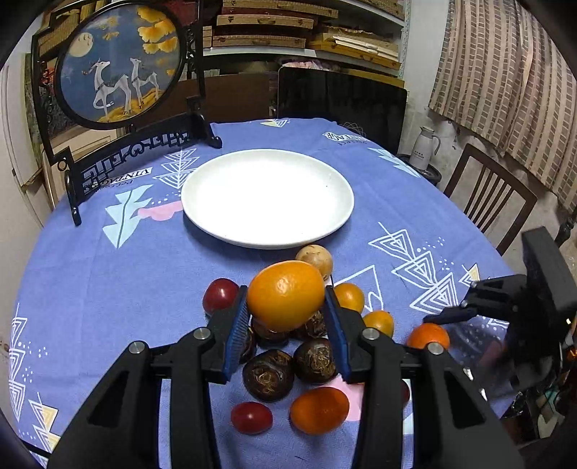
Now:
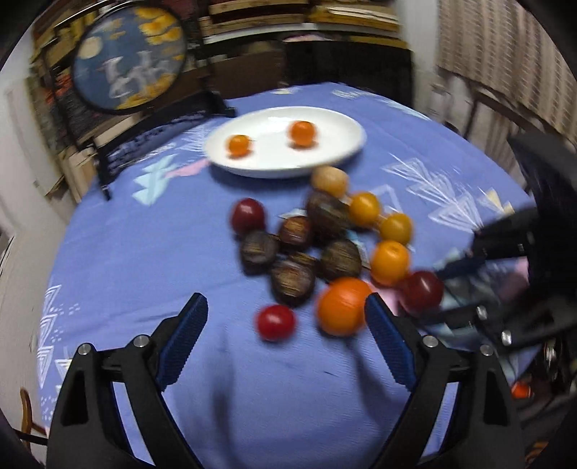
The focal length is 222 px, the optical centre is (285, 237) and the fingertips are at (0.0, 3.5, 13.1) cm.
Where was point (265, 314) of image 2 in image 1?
[242, 410]
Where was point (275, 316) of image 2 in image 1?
[251, 413]
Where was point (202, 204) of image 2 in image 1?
[173, 262]
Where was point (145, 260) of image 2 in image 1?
[113, 320]
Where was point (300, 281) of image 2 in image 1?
[277, 382]
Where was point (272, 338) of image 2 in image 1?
[249, 432]
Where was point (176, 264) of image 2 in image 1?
[146, 334]
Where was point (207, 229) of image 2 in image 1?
[176, 297]
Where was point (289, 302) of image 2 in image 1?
[264, 397]
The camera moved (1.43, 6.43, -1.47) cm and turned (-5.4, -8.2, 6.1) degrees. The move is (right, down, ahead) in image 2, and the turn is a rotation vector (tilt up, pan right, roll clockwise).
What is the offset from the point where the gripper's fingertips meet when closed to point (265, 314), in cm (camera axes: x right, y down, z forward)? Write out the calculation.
Match in image 1: (242, 410)
Lens distortion: too large to triangulate
Depth by eye ≈ 14.9 cm
Right of the camera ≈ -1.4 cm
Down from the camera ≈ 5.4 cm
Offset = (right, down, depth) - fingertips = (-1.4, 5.4, 14.9) - (0.0, 3.5, 13.1) = (-1.4, 1.9, 1.8) cm
Between the fingers? no
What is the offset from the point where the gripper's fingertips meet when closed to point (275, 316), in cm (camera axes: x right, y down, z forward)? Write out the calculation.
Match in image 1: (251, 413)
Lens distortion: too large to triangulate
Depth by eye ≈ 14.7 cm
Right of the camera ≈ -0.7 cm
Down from the camera ≈ 5.5 cm
Offset = (right, down, depth) - fingertips = (-0.7, 5.5, 14.7) - (0.0, 3.5, 13.1) = (-0.7, 2.0, 1.6) cm
Between the fingers? no
